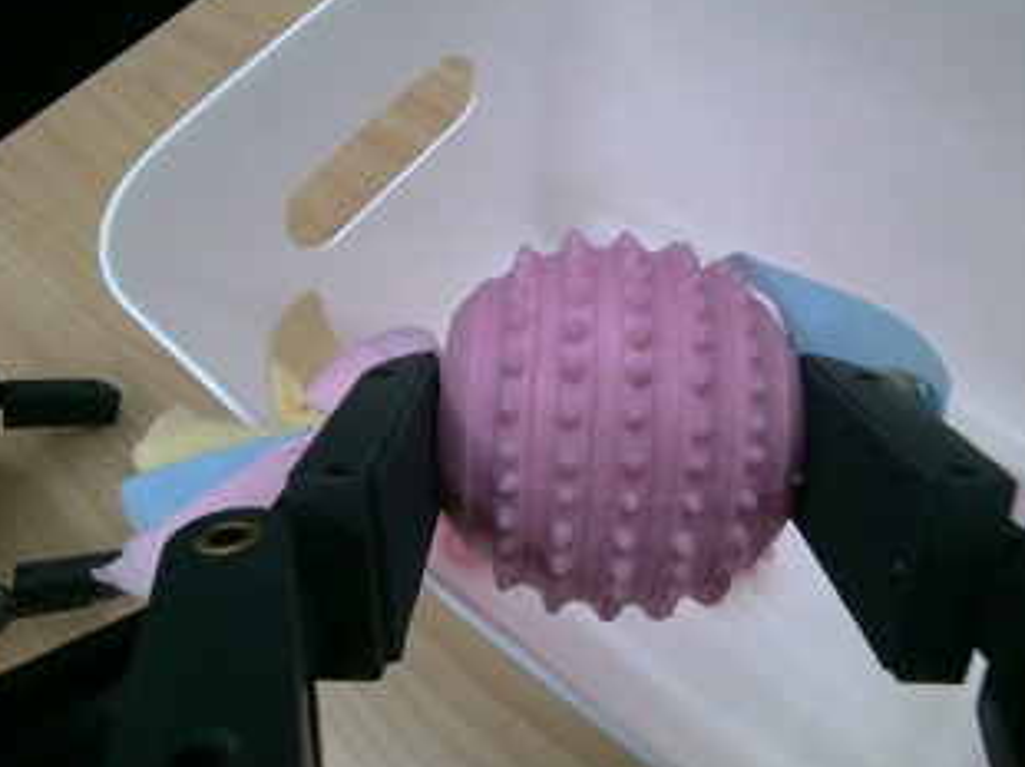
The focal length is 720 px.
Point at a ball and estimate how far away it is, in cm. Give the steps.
Location: (619, 434)
Edge pixels: (441, 426), (801, 426)
Apparent size = 801 - 441 = 360 px
Actual size ~ 4.7 cm
Distance = focal length * actual size / apparent size = 720 * 4.7 / 360 = 9.4 cm
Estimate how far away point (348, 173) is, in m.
0.360
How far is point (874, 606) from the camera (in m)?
0.081
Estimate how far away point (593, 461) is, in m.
0.090
